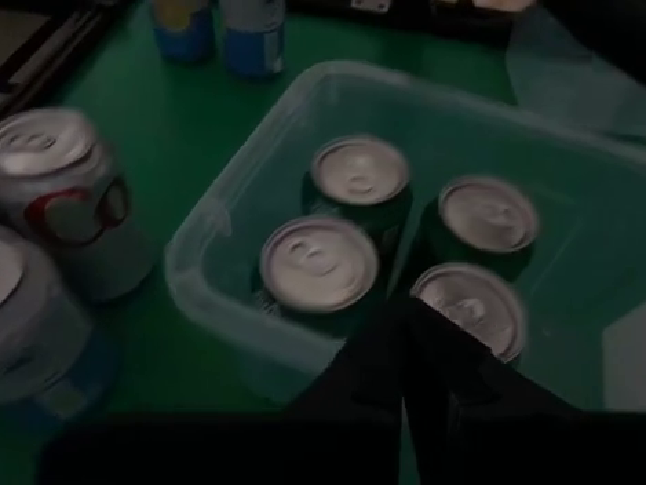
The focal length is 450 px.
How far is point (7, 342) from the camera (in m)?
0.191
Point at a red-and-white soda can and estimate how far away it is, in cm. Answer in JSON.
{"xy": [54, 182], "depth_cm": 23.3}
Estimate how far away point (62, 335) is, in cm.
22.1
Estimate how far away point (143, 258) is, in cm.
31.7
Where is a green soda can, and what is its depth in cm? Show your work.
Location: (317, 280)
Edges: (261, 250), (384, 295)
Size in the image = sqrt((384 - 261)**2 + (295 - 250)**2) = 131 px
Real size ~ 6.6 cm
Distance = focal length * real size / size in the image = 450 * 6.6 / 131 = 22.7 cm
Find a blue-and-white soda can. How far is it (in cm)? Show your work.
Location: (249, 31)
Edges: (225, 33), (284, 33)
Size in the image = 284 - 225 = 59 px
Real size ~ 6.1 cm
Distance = focal length * real size / size in the image = 450 * 6.1 / 59 = 46.5 cm
